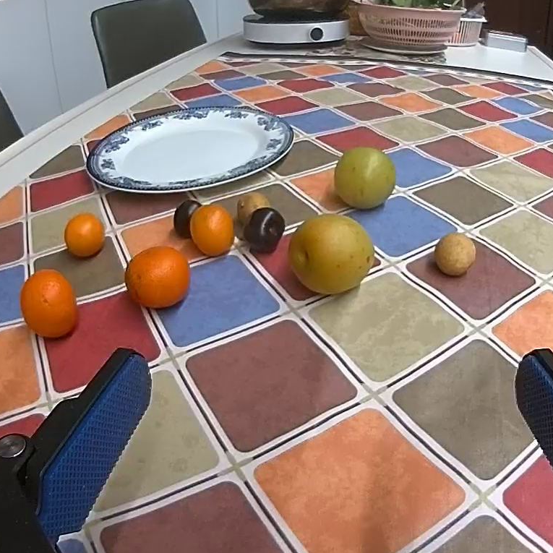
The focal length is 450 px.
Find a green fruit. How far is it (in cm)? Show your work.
Location: (332, 251)
Edge pixels: (301, 224), (359, 282)
Size in pixels = √((359 − 301)² + (282 − 224)²) = 82 px
Physical size ≈ 4.7 cm
Depth = focal length × physical size ÷ size in pixels = 450 × 4.7 ÷ 82 = 25.8 cm
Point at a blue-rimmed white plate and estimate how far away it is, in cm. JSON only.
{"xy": [183, 150], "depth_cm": 45.0}
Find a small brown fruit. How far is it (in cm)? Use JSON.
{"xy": [456, 248], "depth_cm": 27.9}
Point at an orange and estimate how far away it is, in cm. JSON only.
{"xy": [155, 275], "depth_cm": 24.0}
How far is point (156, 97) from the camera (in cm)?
62.5
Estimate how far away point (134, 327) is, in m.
0.242
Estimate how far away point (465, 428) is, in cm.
19.0
